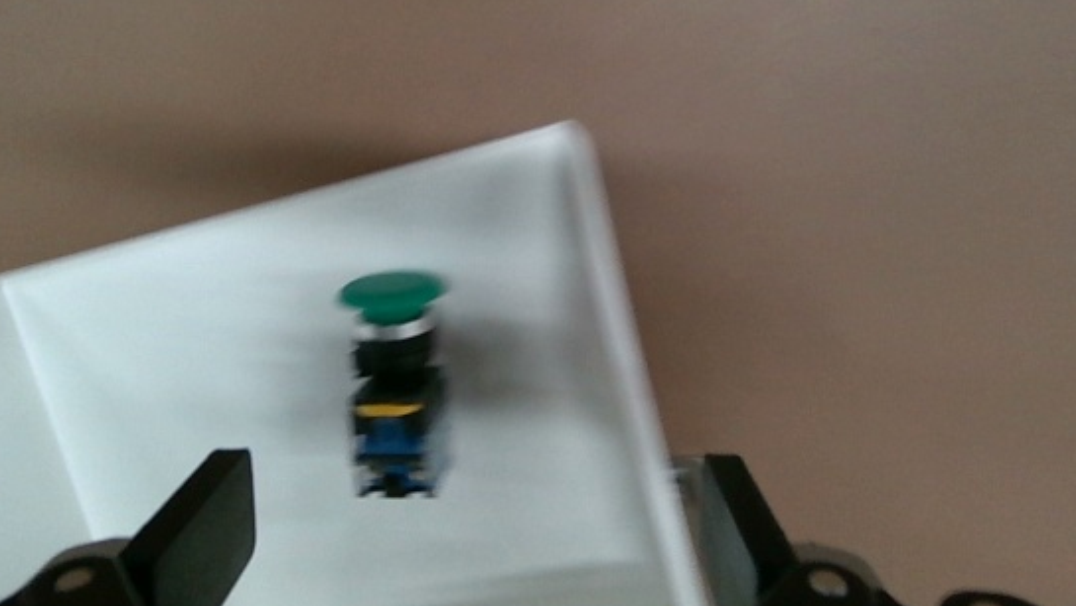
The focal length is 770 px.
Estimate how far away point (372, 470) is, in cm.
30.8
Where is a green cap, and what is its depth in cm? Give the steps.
Position in the image: (397, 297)
Opposite edges: (338, 298), (439, 298)
Apparent span = 439 − 338 = 101 px
True span ≈ 4.2 cm
Distance from the camera = focal length × true span / apparent span = 770 × 4.2 / 101 = 32.0 cm
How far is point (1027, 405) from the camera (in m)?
0.36
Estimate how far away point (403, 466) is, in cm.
30.6
